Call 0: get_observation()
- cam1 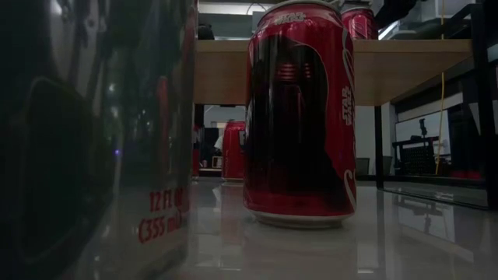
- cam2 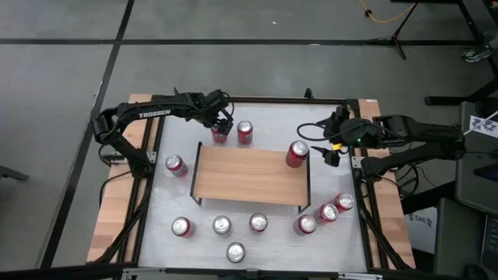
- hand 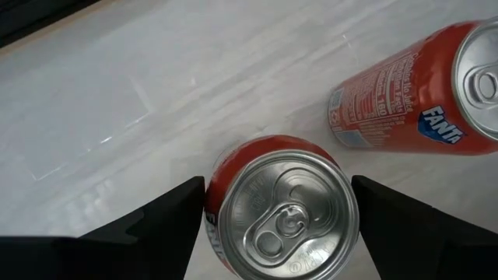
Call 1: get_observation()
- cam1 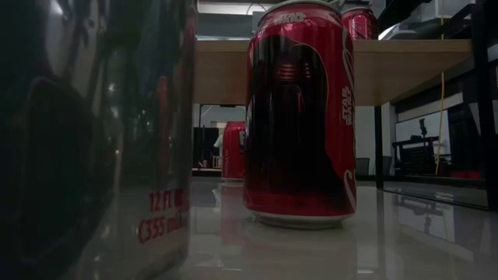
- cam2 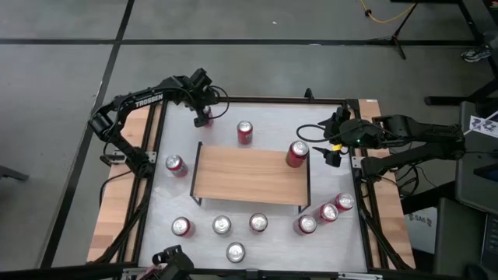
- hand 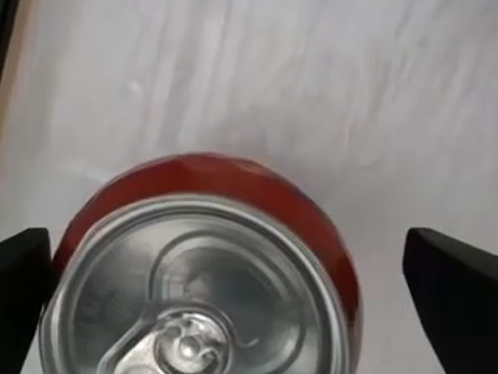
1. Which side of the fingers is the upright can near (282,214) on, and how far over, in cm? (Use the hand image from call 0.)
0.1 centimetres right.
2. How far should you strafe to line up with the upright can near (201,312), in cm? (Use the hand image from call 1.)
0.5 centimetres left.
